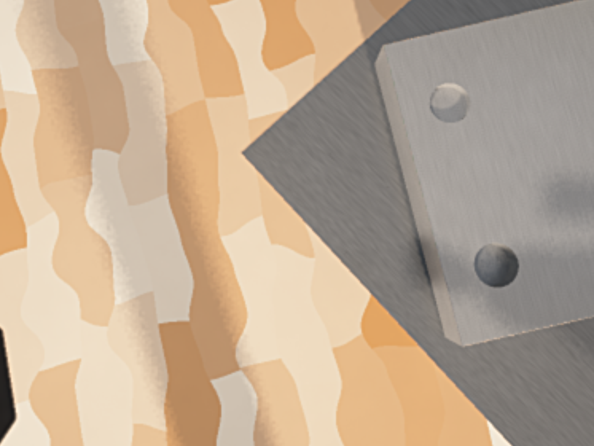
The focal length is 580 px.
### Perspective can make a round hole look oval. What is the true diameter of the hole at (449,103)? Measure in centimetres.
2.7

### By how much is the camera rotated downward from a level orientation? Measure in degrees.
87

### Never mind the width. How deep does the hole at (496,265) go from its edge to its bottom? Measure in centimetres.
1.7

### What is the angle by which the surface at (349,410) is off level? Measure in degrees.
0

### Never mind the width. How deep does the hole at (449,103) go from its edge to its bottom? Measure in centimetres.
0.8

